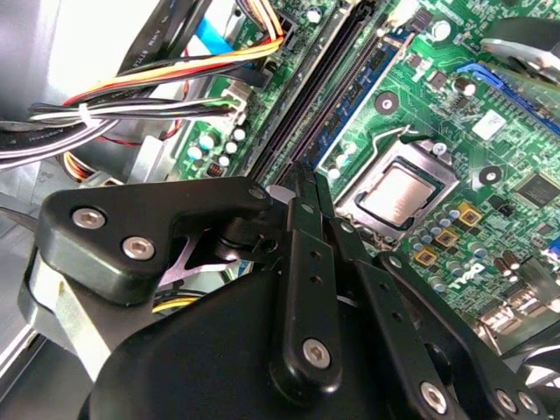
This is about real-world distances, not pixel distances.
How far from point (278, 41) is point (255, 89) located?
0.035 meters

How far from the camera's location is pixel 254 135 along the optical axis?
0.182 meters

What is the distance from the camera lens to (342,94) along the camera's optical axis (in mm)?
174

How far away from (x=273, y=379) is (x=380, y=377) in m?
0.025

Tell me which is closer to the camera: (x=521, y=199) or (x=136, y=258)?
(x=136, y=258)

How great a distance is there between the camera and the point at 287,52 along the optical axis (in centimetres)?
16.5

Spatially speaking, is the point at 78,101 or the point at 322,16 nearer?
the point at 78,101

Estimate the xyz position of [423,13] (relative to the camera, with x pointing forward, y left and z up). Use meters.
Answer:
(0.138, -0.058, 0.078)

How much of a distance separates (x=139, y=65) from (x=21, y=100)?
0.430ft

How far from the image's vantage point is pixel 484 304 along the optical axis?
248 millimetres

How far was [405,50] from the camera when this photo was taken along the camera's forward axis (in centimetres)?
16.2

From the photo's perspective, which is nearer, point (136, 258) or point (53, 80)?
point (136, 258)

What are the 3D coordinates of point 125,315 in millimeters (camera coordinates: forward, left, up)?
(71, 31, -22)

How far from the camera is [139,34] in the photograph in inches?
4.58

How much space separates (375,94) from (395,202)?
63 mm

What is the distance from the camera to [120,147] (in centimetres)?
21.3

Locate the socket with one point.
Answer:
(397,193)

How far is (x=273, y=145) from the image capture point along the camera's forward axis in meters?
0.187
